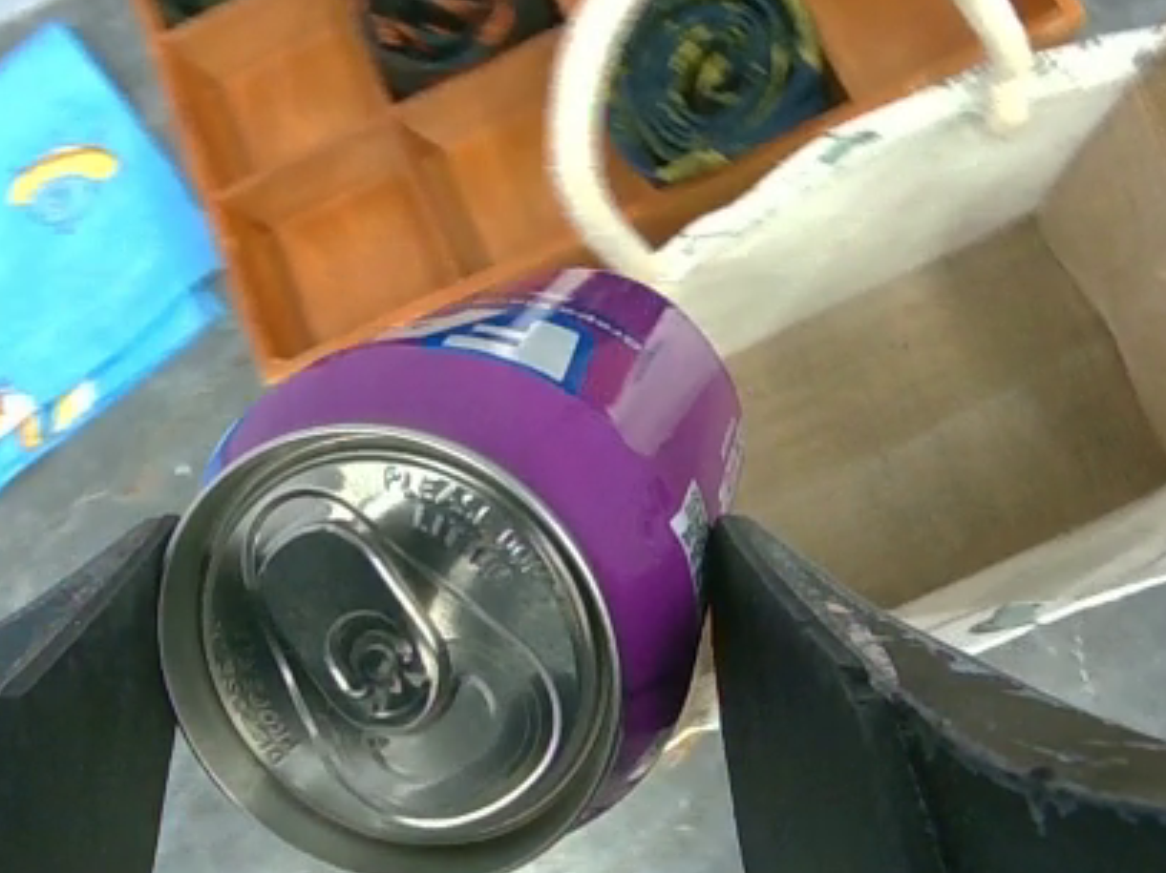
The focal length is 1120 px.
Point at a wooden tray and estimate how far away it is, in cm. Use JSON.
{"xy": [365, 210], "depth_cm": 50.7}
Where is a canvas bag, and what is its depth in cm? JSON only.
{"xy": [1032, 393], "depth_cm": 43.1}
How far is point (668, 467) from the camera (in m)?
0.133
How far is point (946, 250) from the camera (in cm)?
44.3
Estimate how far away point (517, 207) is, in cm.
49.2
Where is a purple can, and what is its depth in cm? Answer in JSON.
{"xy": [434, 611], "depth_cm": 11.8}
